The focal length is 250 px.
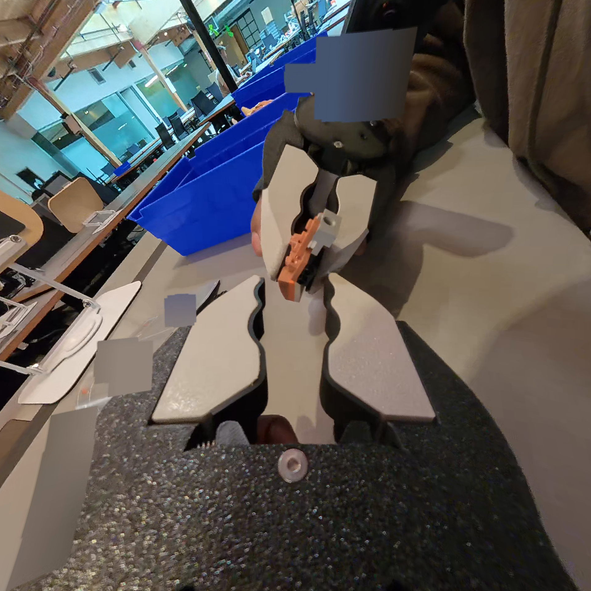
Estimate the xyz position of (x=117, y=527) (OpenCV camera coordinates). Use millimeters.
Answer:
(-30, 39, 42)

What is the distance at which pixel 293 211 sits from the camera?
14.8cm

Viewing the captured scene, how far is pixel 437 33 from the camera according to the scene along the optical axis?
24.1 centimetres

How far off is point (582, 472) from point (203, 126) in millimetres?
3653

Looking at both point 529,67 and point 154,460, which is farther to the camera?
point 529,67

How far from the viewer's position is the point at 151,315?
36.3 cm

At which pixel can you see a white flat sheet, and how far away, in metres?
[73, 336], 0.446 metres

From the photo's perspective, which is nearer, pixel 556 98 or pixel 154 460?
pixel 154 460

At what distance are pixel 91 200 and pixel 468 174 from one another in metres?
2.261

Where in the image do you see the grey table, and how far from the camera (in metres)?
(481,288), 0.169 metres

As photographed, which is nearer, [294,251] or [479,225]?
[294,251]

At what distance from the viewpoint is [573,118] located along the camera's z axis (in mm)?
135

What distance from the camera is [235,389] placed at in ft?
0.227

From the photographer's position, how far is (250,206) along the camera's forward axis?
13.62 inches

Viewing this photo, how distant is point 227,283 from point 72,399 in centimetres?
25.8

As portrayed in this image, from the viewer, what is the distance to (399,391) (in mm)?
68

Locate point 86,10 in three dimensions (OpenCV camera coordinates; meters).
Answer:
(-3.673, -5.026, 4.372)

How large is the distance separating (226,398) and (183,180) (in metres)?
0.544

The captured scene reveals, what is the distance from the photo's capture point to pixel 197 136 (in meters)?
2.698
